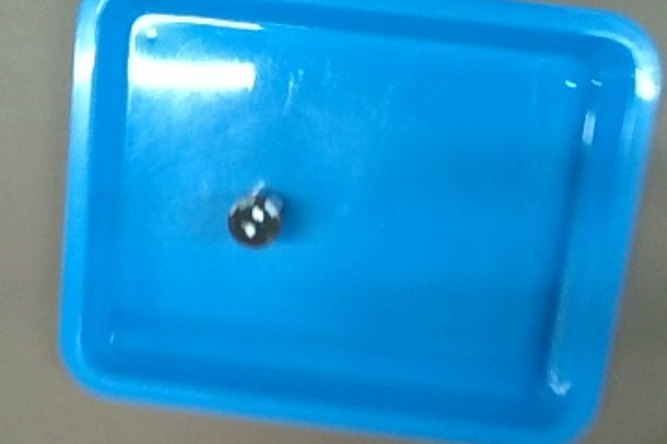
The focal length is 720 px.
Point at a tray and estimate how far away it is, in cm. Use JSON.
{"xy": [434, 152], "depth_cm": 44.3}
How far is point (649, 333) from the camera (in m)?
0.457
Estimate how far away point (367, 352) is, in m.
0.468
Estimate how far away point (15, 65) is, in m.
0.447
